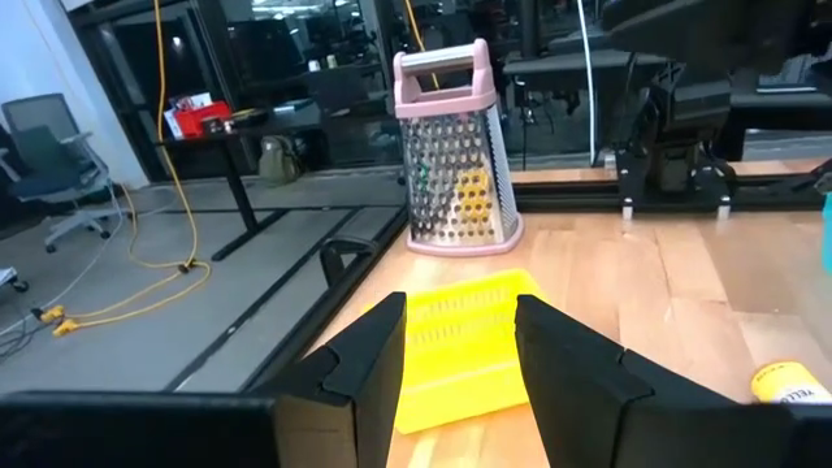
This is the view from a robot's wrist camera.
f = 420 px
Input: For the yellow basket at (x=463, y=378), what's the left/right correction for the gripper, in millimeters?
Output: right: 19
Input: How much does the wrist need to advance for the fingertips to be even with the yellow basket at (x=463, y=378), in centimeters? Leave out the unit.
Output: 13.8
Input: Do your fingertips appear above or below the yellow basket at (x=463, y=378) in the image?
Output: above
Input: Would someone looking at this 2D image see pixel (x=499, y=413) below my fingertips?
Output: yes
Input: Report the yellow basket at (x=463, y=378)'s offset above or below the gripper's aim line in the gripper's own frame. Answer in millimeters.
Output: down: 131
